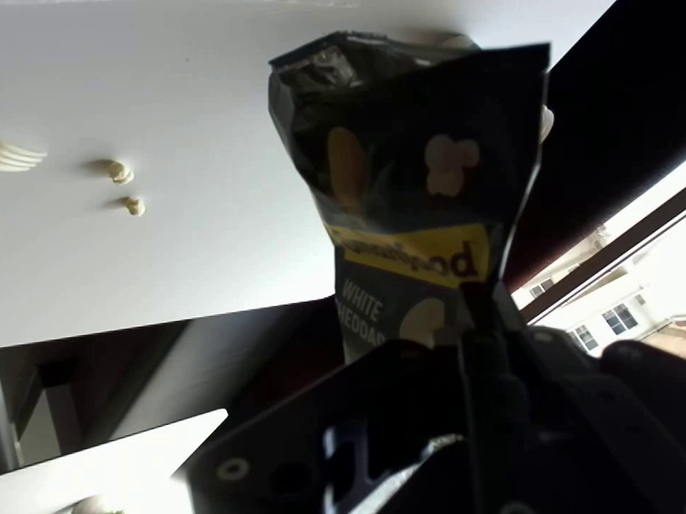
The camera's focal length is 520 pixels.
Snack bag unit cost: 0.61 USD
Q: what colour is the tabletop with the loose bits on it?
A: White
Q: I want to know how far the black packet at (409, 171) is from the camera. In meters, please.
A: 0.134
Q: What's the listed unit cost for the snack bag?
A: The listed unit cost is 0.61 USD.
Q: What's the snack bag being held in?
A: In the dark gripper
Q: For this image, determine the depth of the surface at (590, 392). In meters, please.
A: 0.095
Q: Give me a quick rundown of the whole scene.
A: A dark gripper at the bottom of the frame is holding up a black snack bag with a yellow band. Behind it is a white surface with a few small pale pieces on it. On the right, a pale building with windows is visible outside.
